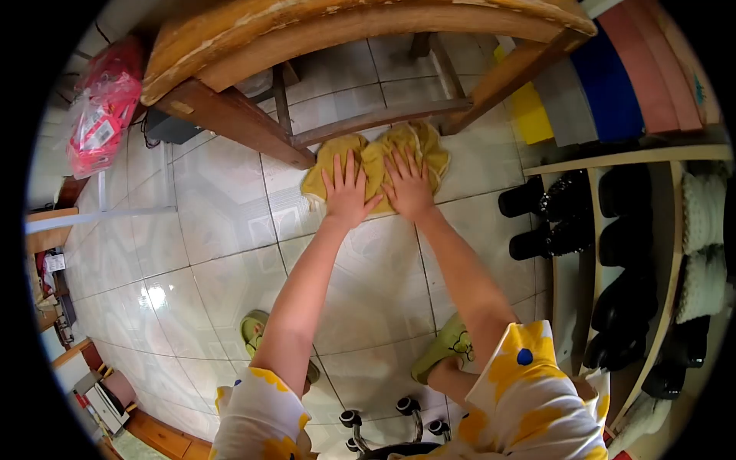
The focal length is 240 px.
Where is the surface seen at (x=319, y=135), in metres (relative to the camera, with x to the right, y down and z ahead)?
(-0.091, -0.131, 0.303)

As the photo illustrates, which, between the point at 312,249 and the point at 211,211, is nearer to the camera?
the point at 312,249

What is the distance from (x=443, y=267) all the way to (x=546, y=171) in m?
0.322

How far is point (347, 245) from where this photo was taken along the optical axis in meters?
0.501

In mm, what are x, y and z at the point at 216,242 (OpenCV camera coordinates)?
(-414, 30, 476)

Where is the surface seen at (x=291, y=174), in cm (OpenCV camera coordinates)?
(-20.1, -12.1, 47.6)

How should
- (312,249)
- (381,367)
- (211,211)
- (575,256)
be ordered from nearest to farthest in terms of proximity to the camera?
1. (312,249)
2. (575,256)
3. (211,211)
4. (381,367)

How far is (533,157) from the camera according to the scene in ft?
1.646

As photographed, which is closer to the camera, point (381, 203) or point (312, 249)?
point (312, 249)

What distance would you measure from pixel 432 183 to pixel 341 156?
197 mm

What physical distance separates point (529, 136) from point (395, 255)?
0.456 meters

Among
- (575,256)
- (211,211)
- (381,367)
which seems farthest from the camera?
(381,367)

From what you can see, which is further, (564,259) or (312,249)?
(564,259)

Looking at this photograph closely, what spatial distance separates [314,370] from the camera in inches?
20.39

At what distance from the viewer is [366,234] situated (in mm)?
500

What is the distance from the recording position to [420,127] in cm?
46.4

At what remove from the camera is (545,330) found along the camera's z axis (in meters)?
0.198

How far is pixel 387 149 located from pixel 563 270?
479 mm

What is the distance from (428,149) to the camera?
1.557 feet

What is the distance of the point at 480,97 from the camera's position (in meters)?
0.277

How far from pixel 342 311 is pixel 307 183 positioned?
29.3 cm

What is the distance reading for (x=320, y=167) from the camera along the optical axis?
0.468 meters

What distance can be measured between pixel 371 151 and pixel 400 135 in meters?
0.080
